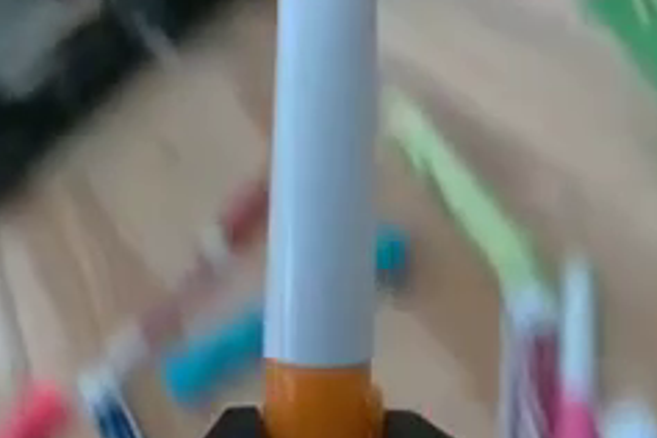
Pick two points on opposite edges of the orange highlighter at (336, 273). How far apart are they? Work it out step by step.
Real span ≈ 1.1 cm
Edge pixels: (268, 275), (373, 273)
Span in pixels = √((373 − 268)² + (275 − 273)²) = 105 px
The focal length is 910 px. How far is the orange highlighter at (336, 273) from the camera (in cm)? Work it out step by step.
Depth = focal length × real span / span in pixels = 910 × 1.1 / 105 = 9.5 cm
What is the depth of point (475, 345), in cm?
33.0
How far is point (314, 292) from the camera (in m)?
0.10
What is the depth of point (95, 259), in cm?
50.6
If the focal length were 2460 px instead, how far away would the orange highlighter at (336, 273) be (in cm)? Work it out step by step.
Depth = focal length × real span / span in pixels = 2460 × 1.1 / 105 = 25.8 cm
